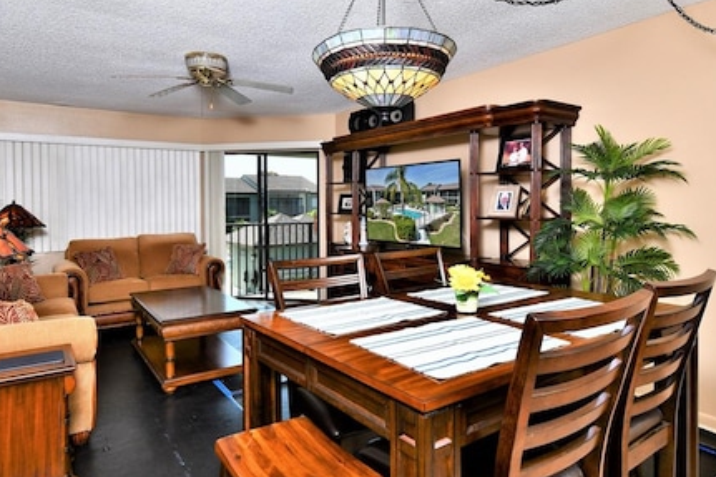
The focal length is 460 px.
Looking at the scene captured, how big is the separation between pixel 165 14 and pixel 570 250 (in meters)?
2.94

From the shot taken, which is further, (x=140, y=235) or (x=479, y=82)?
(x=140, y=235)

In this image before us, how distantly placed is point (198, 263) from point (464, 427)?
4616 mm

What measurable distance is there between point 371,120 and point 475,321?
11.9 feet

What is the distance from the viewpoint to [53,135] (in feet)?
16.8

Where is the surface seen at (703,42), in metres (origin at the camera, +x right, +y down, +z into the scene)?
(2.07, -1.19, 2.80)

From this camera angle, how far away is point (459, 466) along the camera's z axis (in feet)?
3.91

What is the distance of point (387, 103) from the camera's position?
1.71 metres

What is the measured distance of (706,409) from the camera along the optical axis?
2.96m

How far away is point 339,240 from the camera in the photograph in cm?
593

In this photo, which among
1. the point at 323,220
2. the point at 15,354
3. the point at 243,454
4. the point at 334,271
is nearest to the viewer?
the point at 243,454

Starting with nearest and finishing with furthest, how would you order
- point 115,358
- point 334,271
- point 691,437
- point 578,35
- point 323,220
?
point 691,437 < point 578,35 < point 115,358 < point 334,271 < point 323,220

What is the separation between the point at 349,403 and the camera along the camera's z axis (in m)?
1.37

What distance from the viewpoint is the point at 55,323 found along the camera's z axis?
91.3 inches

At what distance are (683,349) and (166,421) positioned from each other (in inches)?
106

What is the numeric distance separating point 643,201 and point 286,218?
4449 mm

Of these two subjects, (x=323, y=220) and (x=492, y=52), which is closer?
(x=492, y=52)

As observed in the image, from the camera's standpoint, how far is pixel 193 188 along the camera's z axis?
608 cm

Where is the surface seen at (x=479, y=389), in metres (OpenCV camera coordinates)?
(0.30, 0.38, 1.21)

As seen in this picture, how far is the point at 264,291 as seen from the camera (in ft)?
20.9

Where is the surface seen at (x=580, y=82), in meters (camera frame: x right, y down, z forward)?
(1.64, -1.16, 3.42)

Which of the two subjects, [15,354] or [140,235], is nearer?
[15,354]

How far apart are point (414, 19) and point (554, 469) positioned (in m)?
2.55
